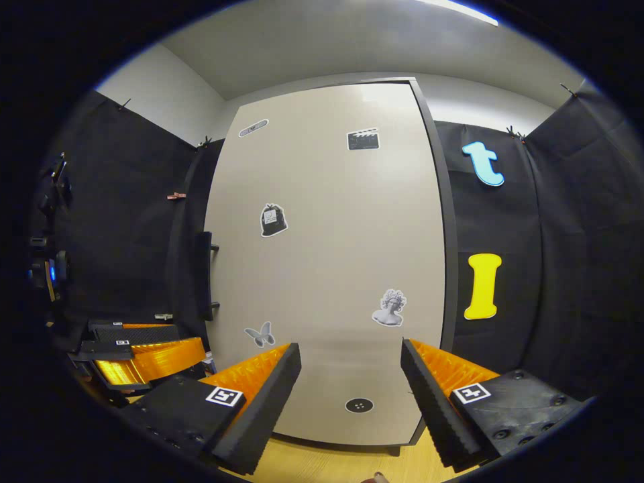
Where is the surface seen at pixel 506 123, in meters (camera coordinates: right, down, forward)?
(1.077, -0.837, 0.742)

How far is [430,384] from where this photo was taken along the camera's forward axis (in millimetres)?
72

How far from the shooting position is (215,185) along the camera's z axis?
0.39 m

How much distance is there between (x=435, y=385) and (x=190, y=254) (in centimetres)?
118.1

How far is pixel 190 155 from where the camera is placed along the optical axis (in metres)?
1.11

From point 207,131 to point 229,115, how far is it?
248mm

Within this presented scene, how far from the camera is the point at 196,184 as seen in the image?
108.3 cm

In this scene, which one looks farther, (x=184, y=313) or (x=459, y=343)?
(x=184, y=313)

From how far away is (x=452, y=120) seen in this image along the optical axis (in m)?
0.85

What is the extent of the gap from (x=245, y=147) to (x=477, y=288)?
3.032 ft

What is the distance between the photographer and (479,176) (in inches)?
28.81

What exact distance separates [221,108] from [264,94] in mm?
415

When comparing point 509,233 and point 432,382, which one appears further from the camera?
point 509,233

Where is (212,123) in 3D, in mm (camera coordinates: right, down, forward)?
(-910, -1065, 1321)

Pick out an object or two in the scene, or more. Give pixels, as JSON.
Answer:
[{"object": "butterfly", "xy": [257, 335]}, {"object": "cabinet door", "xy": [325, 268]}]

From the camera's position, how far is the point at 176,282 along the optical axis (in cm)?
95.9

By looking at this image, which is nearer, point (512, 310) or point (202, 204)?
point (512, 310)

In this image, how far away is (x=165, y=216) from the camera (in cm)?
96.0
